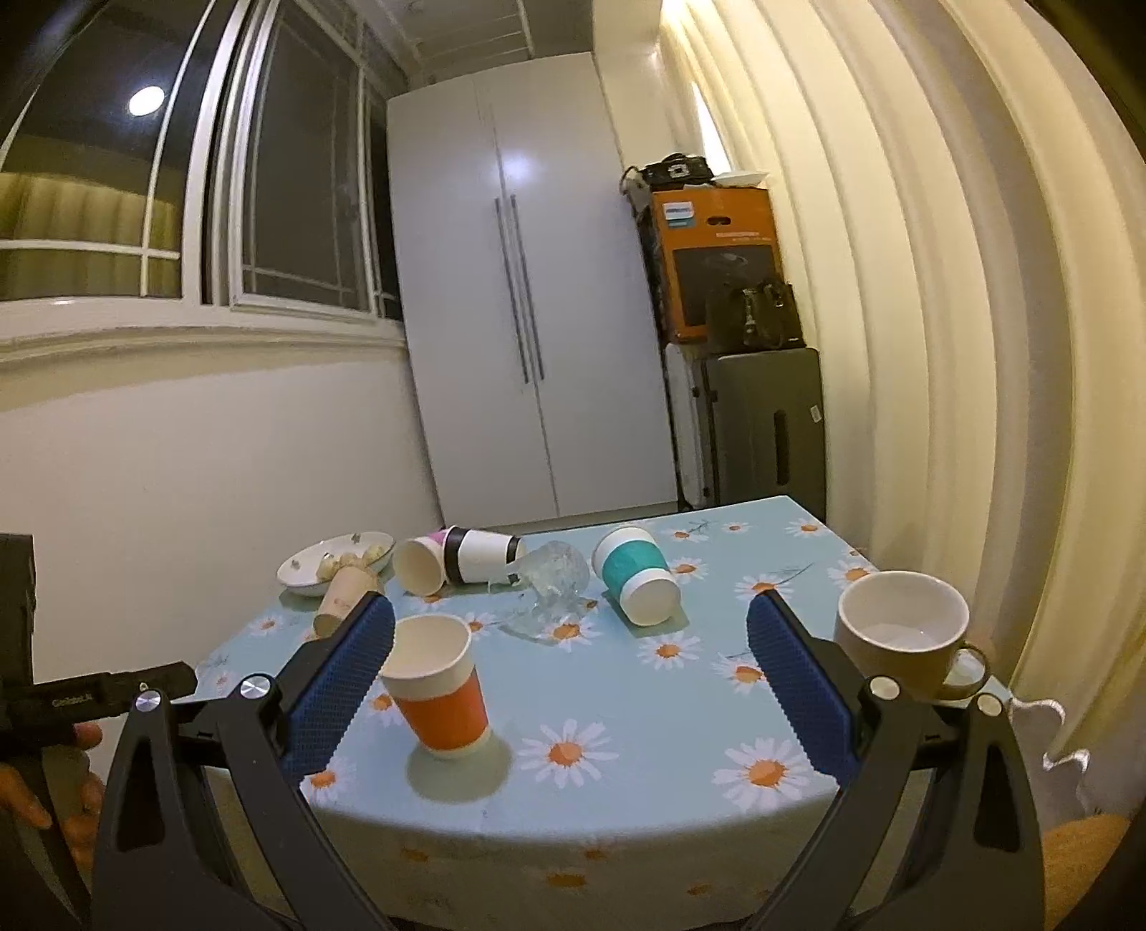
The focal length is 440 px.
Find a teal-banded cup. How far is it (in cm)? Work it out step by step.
Position in the image: (630, 563)
Endpoints: (612, 594), (664, 558)
Size in the image = sqrt((664 - 612)^2 + (594 - 558)^2) = 63 px
Actual size ≈ 5.9 cm
Depth = focal length * actual size / size in the image = 440 * 5.9 / 63 = 41.2 cm
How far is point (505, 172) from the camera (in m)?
1.501
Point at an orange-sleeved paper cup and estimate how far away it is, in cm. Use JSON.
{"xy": [435, 715], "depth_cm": 23.9}
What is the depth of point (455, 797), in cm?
22.1
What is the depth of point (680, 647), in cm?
34.8
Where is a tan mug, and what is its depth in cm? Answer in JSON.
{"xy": [901, 625], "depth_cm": 24.7}
